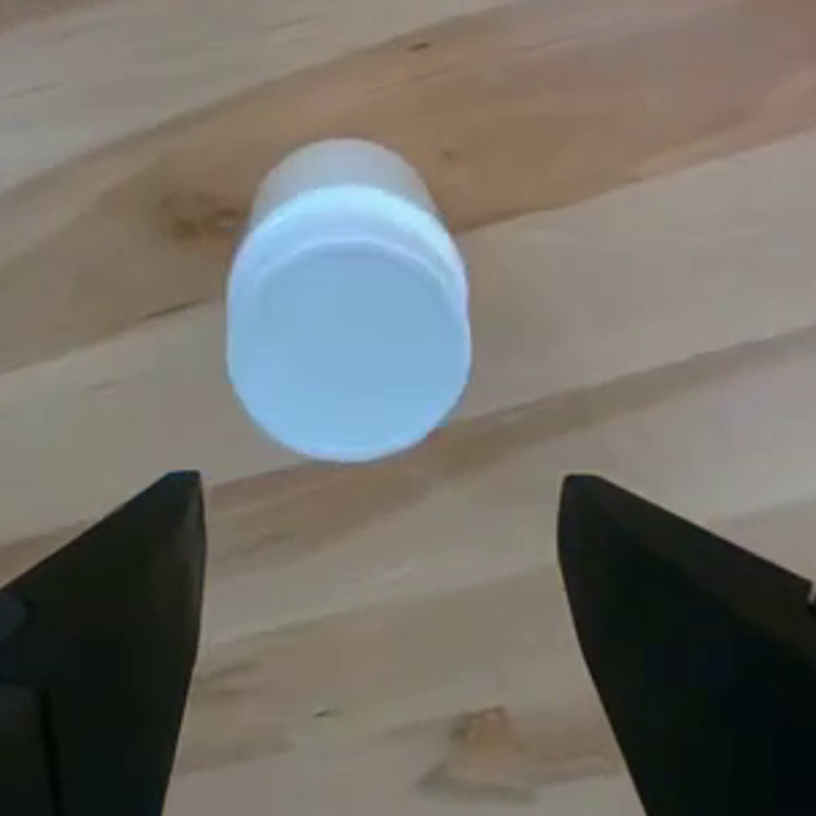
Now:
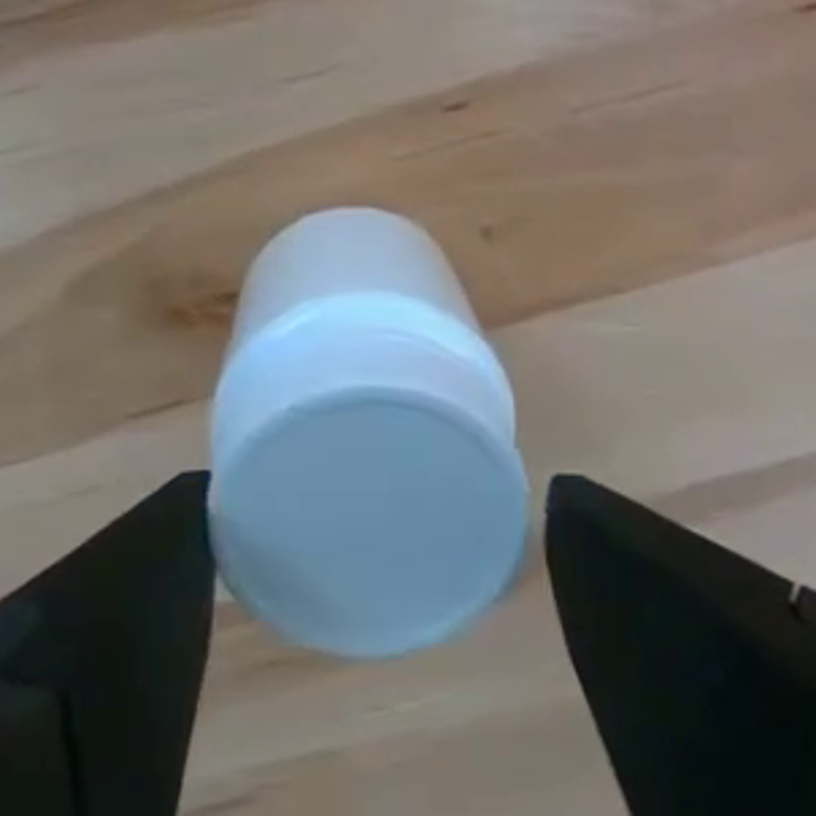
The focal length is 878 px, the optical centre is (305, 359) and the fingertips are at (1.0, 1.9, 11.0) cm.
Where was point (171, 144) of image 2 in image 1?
[182, 82]
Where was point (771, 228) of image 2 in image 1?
[685, 149]
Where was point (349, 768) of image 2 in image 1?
[340, 635]
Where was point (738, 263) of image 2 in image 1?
[659, 180]
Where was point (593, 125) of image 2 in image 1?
[534, 62]
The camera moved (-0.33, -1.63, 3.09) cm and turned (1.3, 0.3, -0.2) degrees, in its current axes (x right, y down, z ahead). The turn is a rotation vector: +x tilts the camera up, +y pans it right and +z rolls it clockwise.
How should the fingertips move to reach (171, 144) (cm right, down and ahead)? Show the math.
Same point in image 1: (182, 82)
Lens distortion: small
With the camera's turn undone = (182, 82) rotated by (-1.3, -0.3, 0.2) degrees = (179, 103)
Parallax in y = 103 - 144 = -41 px
Pixels from centre = 103 - 359 = -256 px
Depth = (focal length * move down - pixels from centre * move ahead) / parallax = (878 * (-1.63) - (-256) * 3.09) / (-41) = (-1431.14 - (-791.04)) / (-41) = -640.1 / (-41) = 15.6 cm
Right of the camera = (x - centre x) * depth / focal length = (171 - 305) * 15.6 / 878 = -2.4 cm
Down from the camera = (y - centre y) * depth / focal length = (144 - 359) * 15.6 / 878 = -3.8 cm
Offset = (right, down, depth) - fingertips = (-2.4, -3.8, 15.6) - (1.0, 1.9, 11.0) = (-3.4, -5.7, 4.6) cm
Between the fingers? no
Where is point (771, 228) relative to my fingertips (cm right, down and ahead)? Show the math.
Same point in image 1: (685, 149)
Lens distortion: small
With the camera's turn undone = (685, 149) rotated by (-1.3, -0.3, 0.2) degrees = (678, 172)
Parallax in x = 678 - 771 = -93 px
Pixels from centre = 678 - 305 = 373 px
Depth = (focal length * move right - pixels from centre * move ahead) / parallax = (878 * (-0.33) - 373 * 3.09) / (-93) = (-289.74 - 1152.57) / (-93) = -1442.31 / (-93) = 15.5 cm
Right of the camera = (x - centre x) * depth / focal length = (771 - 305) * 15.5 / 878 = 8.2 cm
Down from the camera = (y - centre y) * depth / focal length = (228 - 359) * 15.5 / 878 = -2.3 cm
Offset = (right, down, depth) - fingertips = (8.2, -2.3, 15.5) - (1.0, 1.9, 11.0) = (7.2, -4.2, 4.5) cm
Between the fingers? no
